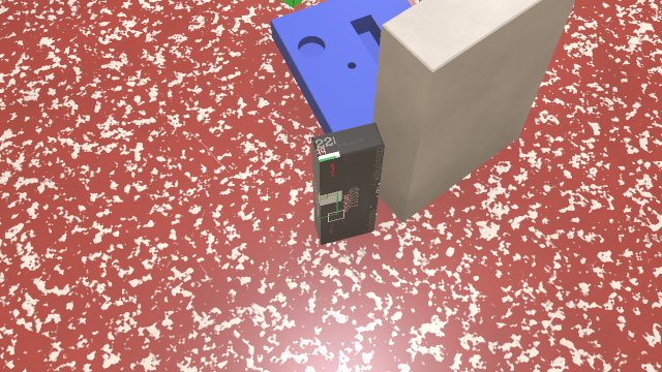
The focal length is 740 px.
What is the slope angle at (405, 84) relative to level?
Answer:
Approx. 90°.
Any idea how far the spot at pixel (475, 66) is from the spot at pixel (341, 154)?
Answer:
Approx. 8 cm.
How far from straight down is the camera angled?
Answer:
Approx. 30°.
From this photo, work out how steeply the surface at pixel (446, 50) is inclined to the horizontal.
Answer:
Approx. 0°.
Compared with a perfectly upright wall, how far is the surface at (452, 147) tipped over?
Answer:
Approx. 0°.
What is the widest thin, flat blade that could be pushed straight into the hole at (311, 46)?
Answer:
Approx. 2 cm.
